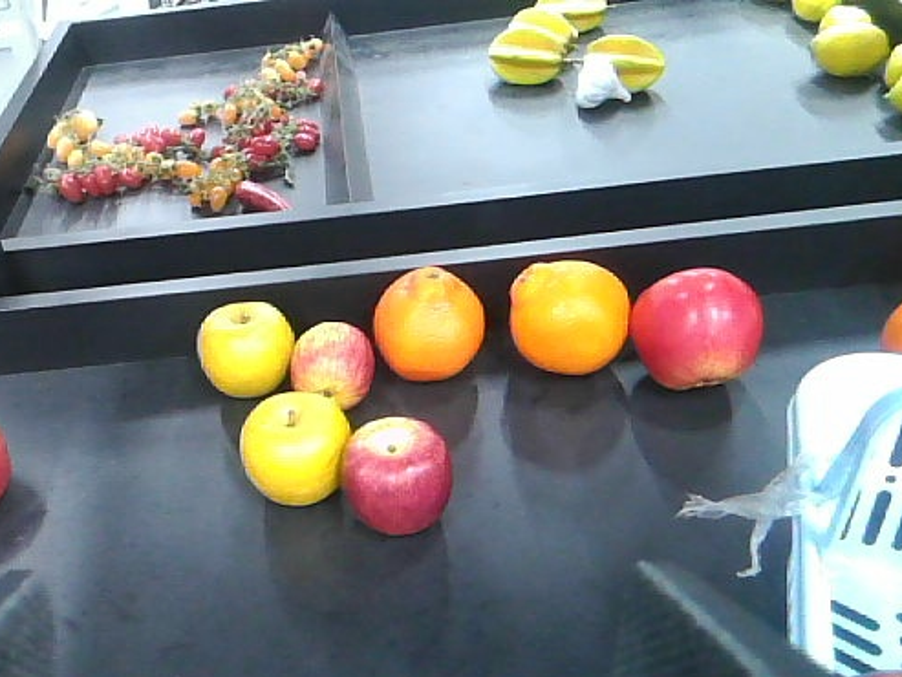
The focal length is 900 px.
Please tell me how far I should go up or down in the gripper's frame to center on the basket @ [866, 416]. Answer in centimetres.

Down: 7.3 cm.

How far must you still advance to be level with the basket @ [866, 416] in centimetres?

Approx. 24.1 cm.

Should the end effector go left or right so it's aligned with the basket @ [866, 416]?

Right.

